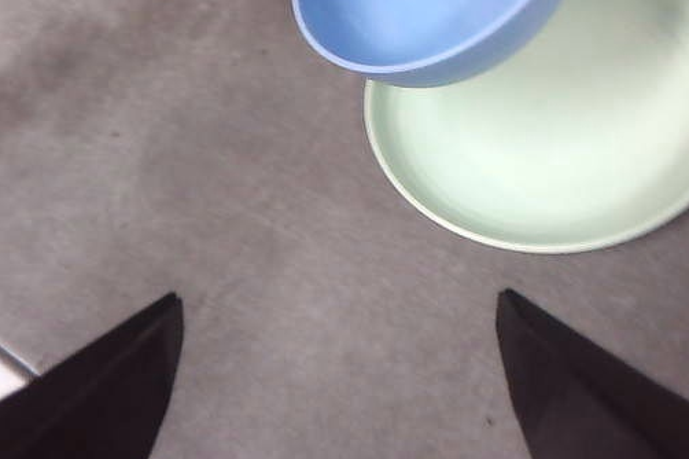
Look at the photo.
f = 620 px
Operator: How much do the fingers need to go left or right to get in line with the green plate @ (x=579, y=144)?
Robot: 5.3 in to the right.
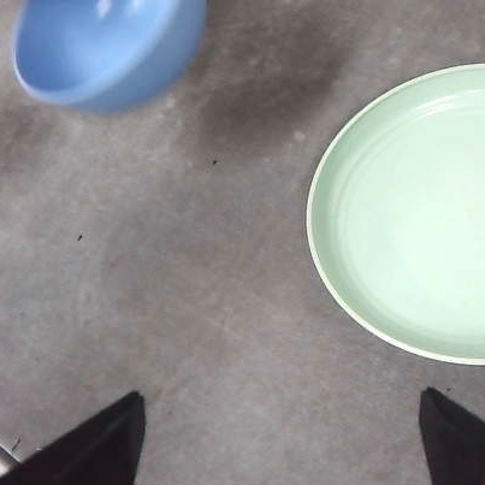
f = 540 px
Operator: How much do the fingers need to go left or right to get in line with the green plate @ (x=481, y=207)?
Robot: 4.9 in to the right.
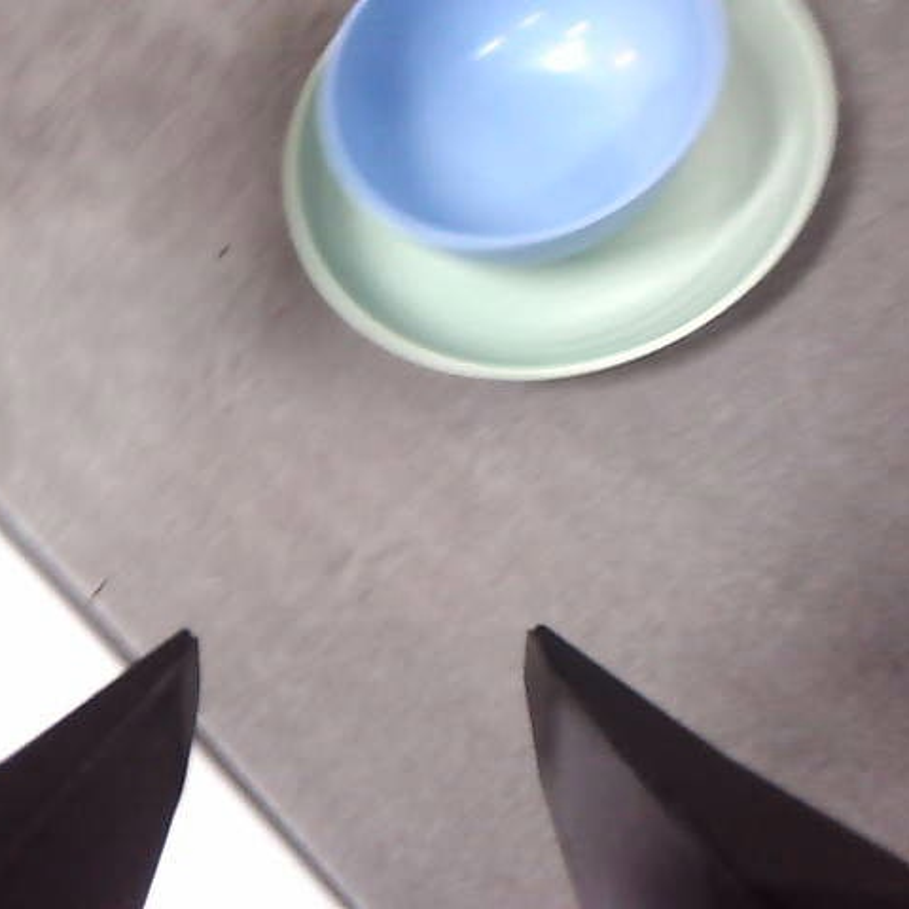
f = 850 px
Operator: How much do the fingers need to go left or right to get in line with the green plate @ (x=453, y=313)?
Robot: 1.5 in to the right.
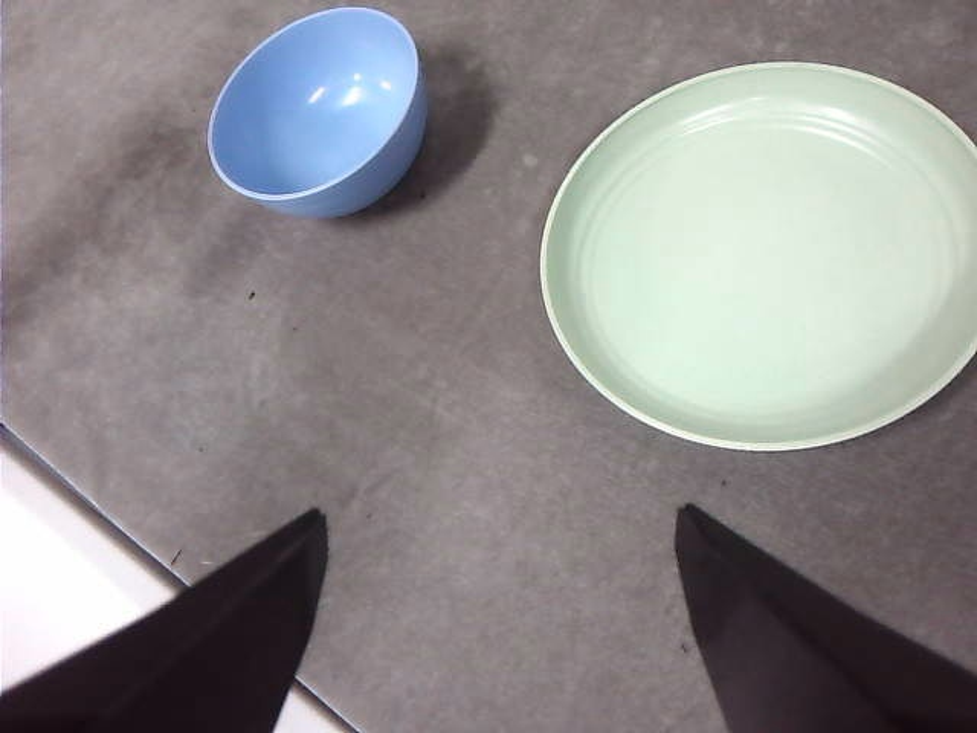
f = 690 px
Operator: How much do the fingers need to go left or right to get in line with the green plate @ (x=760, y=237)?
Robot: 5.0 in to the right.
